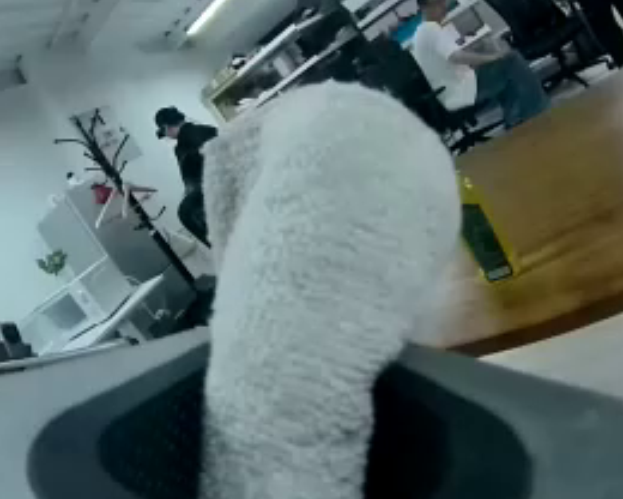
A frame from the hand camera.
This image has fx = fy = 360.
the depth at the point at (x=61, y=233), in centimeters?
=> Approximately 217.5 cm.
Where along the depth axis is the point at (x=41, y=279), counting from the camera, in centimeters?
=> Approximately 221.5 cm.
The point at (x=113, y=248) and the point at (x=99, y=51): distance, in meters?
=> Approximately 2.124 m.
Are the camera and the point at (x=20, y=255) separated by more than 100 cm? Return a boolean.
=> True
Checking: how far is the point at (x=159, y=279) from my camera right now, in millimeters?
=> Approximately 1849 mm.
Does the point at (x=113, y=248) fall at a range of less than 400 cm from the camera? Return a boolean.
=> True
